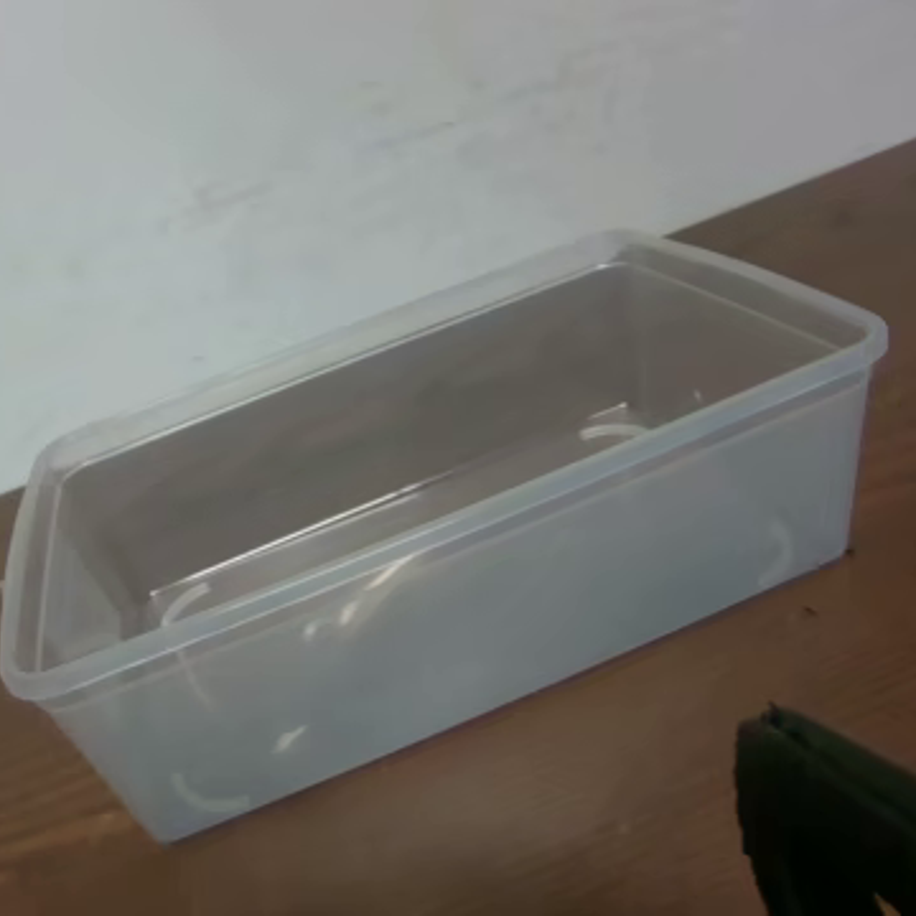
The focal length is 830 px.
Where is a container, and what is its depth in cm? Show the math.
Position in the image: (589, 512)
Edge pixels: (7, 681), (883, 344)
Size in pixels = sqrt((883 - 7)^2 + (681 - 344)^2) = 939 px
Real size ≈ 30.2 cm
Depth = focal length * real size / size in pixels = 830 * 30.2 / 939 = 26.7 cm
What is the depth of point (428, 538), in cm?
25.9
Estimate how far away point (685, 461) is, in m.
0.272
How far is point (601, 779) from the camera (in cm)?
28.0
